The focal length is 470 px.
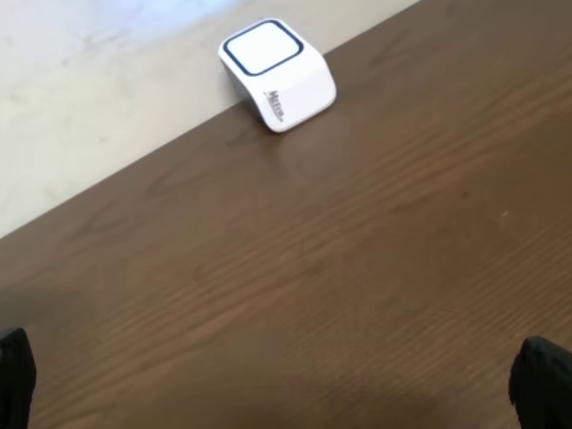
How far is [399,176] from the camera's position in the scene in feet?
1.246

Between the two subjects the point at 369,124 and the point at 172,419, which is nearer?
the point at 172,419

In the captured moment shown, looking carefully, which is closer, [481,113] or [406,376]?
[406,376]

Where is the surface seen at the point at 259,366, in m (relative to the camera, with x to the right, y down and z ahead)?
(-0.016, 0.092, 0.289)

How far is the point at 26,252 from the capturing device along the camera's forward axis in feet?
1.681

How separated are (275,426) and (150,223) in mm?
268

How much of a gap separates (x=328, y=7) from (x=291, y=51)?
0.543 feet

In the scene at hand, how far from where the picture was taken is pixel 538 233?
0.290 m

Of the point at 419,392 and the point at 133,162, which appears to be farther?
the point at 133,162

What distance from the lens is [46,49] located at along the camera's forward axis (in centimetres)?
50.3

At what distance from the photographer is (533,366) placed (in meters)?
0.090

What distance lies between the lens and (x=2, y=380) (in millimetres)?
85

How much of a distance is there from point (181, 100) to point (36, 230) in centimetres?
23.1

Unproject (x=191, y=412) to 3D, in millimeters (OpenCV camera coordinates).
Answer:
(-56, 117, 281)

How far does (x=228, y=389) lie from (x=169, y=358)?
0.187 ft

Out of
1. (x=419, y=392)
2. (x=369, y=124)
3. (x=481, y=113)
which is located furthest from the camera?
(x=369, y=124)

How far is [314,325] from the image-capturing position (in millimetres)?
297

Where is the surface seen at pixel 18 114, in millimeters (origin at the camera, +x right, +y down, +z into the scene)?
(-301, -112, 518)

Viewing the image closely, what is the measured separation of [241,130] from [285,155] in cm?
10.4

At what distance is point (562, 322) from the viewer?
242 mm

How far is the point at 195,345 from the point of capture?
320 millimetres

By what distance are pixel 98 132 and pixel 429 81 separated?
1.267 feet

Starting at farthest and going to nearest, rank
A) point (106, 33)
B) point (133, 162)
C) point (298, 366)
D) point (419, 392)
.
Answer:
point (133, 162)
point (106, 33)
point (298, 366)
point (419, 392)
